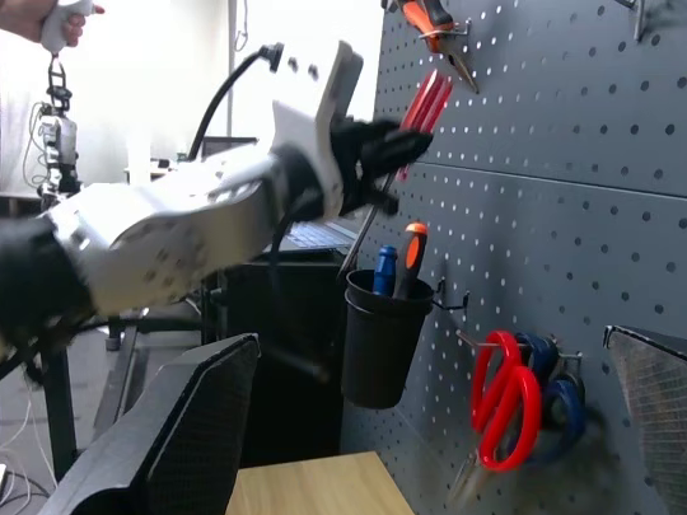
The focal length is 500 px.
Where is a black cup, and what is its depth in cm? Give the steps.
Location: (384, 324)
Edges: (347, 336), (415, 345)
Apparent size = √((415 − 347)² + (345 − 336)²) = 69 px
Physical size ≈ 6.8 cm
Distance from the camera = focal length × physical size ÷ apparent size = 500 × 6.8 ÷ 69 = 49.3 cm
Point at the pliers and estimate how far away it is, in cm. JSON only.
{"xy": [435, 24], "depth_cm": 47.7}
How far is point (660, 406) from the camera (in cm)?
8.6
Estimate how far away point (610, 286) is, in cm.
30.2
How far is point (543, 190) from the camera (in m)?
0.360
